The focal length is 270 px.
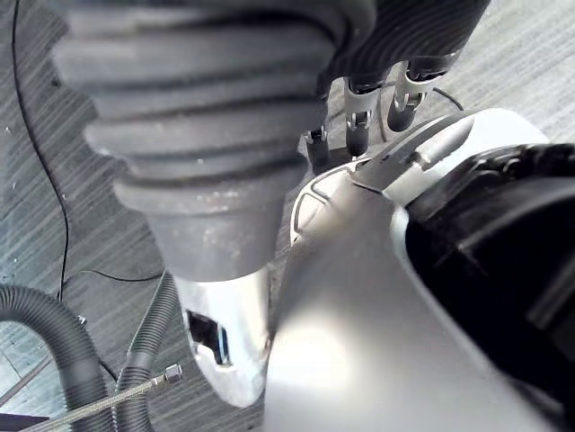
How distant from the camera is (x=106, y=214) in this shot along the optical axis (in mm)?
671

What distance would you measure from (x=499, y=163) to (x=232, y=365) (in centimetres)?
8.1

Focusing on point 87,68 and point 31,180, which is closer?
point 87,68

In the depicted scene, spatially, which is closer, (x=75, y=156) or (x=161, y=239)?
(x=161, y=239)

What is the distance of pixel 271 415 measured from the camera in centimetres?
7.1

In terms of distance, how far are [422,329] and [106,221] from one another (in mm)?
778

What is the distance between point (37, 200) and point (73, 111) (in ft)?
0.830

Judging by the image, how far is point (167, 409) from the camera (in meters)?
0.770

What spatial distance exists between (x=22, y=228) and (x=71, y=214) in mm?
165

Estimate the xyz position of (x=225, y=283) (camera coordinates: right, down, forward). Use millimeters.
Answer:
(-12, 12, 60)

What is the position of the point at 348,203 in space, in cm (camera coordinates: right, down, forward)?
(2.7, -0.9, 10.7)

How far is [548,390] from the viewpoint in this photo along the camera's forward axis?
0.120ft

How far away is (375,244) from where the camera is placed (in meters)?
0.064

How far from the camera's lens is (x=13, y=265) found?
0.738 m

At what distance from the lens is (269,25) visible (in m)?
0.044

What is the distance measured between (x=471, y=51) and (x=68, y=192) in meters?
0.932

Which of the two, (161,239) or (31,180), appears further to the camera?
(31,180)

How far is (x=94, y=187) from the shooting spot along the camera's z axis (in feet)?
2.175

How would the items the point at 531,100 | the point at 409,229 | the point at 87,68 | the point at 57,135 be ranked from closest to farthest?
1. the point at 87,68
2. the point at 409,229
3. the point at 531,100
4. the point at 57,135

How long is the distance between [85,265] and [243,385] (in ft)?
2.632

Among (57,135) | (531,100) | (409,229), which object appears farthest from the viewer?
(57,135)

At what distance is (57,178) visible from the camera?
674 mm

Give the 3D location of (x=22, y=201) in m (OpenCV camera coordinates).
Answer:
(-0.674, -0.068, 0.701)
